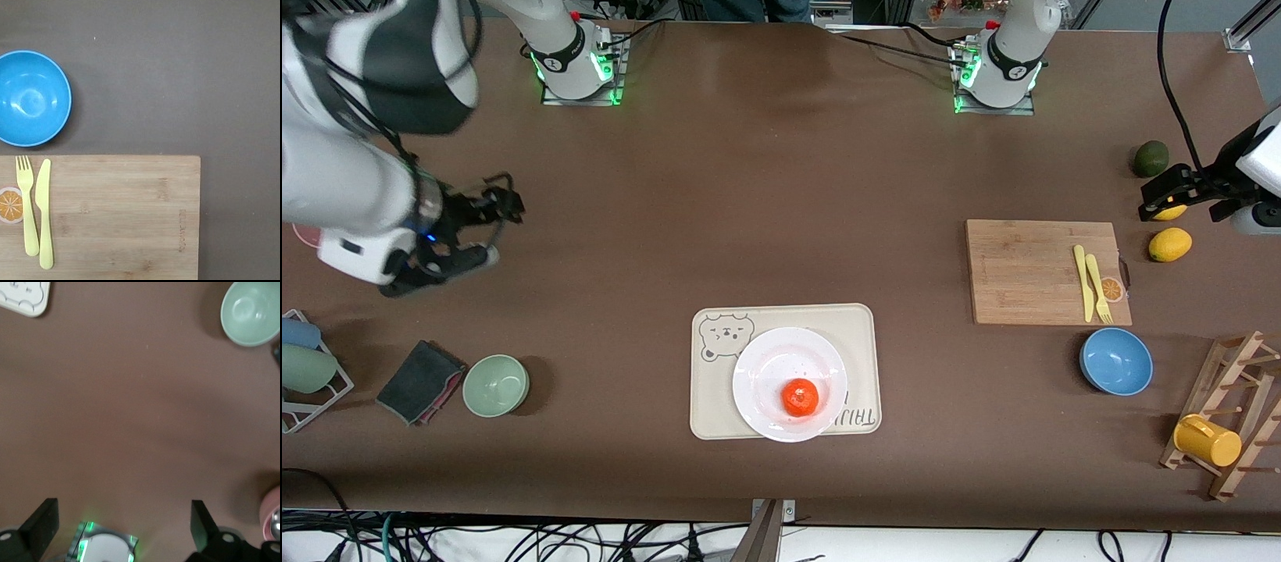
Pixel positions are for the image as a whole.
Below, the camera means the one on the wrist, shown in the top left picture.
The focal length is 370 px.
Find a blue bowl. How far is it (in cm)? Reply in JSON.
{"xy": [24, 97], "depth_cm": 56.0}
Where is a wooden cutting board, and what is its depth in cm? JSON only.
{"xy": [117, 226], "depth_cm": 57.5}
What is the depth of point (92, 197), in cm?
57.2
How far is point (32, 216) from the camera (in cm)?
57.2
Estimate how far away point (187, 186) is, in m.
0.567
